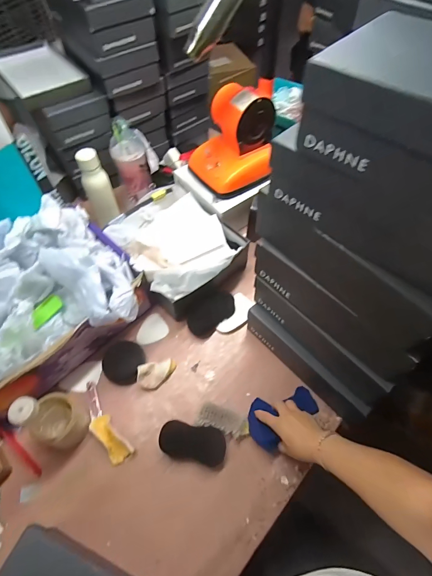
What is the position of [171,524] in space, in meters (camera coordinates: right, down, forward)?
(-0.080, 0.425, 0.562)

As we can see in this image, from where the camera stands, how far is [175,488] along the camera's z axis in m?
0.591

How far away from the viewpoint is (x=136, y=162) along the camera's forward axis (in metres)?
0.848

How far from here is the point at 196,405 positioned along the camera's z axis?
670mm

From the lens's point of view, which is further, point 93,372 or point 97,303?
point 93,372

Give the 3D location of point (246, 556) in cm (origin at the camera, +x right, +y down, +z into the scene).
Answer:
(5.2, 45.6, 53.1)

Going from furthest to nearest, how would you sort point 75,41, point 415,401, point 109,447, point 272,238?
1. point 415,401
2. point 75,41
3. point 109,447
4. point 272,238

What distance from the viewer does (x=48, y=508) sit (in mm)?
577

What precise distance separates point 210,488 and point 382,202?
567 millimetres

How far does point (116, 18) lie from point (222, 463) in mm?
975

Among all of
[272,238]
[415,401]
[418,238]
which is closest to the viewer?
[418,238]

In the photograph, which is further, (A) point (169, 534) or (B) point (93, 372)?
(B) point (93, 372)

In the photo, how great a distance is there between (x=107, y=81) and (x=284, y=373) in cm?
82.9

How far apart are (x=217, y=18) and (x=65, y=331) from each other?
0.661m

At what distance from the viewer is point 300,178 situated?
0.402m

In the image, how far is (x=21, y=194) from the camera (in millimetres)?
663

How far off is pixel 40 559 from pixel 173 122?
43.33 inches

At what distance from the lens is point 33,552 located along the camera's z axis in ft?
1.520

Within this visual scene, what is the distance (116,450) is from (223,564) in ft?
0.880

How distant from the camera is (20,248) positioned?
65.4 cm

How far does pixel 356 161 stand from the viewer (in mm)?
323

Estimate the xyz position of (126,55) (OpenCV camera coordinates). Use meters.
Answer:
(-0.219, -0.567, 0.764)

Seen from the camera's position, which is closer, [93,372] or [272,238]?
[272,238]
